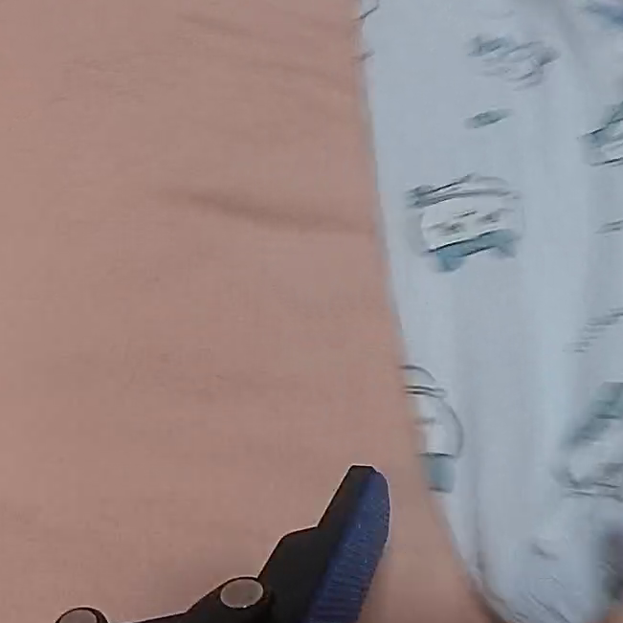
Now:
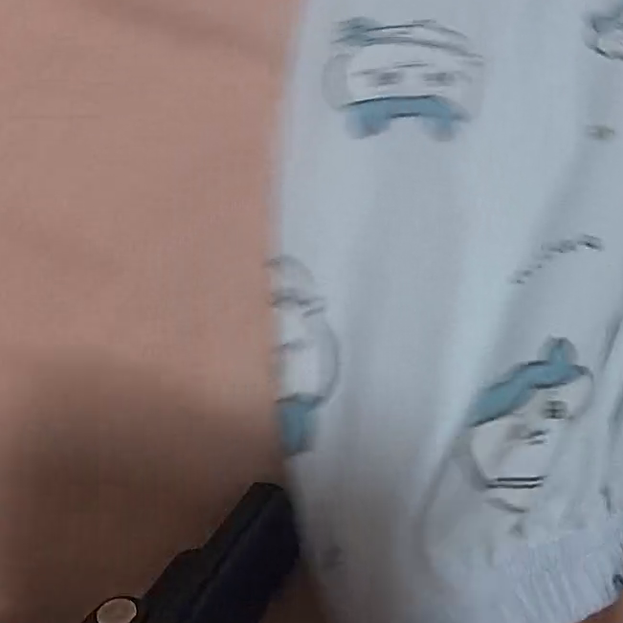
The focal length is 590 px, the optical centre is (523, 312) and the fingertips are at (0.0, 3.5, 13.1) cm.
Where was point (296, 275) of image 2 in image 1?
[420, 376]
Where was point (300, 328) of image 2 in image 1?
[430, 410]
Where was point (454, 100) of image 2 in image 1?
[504, 229]
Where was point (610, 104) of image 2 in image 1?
[618, 202]
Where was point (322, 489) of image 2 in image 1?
[464, 514]
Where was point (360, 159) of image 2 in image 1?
[447, 288]
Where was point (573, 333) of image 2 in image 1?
out of view
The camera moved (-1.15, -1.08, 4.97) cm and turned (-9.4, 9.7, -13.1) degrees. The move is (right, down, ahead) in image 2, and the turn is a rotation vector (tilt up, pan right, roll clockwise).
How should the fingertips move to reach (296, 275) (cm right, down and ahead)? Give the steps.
Same point in image 1: (420, 376)
Lens distortion: too large to triangulate
Depth by eye ≈ 12.4 cm
Right of the camera ≈ -5.0 cm
Down from the camera ≈ -0.8 cm
From the fingertips = (right, down, depth) − fingertips = (-5.0, -0.8, 12.4) − (0.0, 3.5, 13.1) = (-5.0, -4.3, -0.7) cm
If I closed now, would that point be between the fingertips? no
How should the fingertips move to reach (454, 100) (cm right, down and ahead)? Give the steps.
Same point in image 1: (504, 229)
Lens distortion: too large to triangulate
Depth by eye ≈ 15.3 cm
Right of the camera ≈ -1.9 cm
Down from the camera ≈ -5.8 cm
From the fingertips = (right, down, depth) − fingertips = (-1.9, -5.8, 15.3) − (0.0, 3.5, 13.1) = (-1.9, -9.3, 2.2) cm
If I closed now, would that point be between the fingertips? no
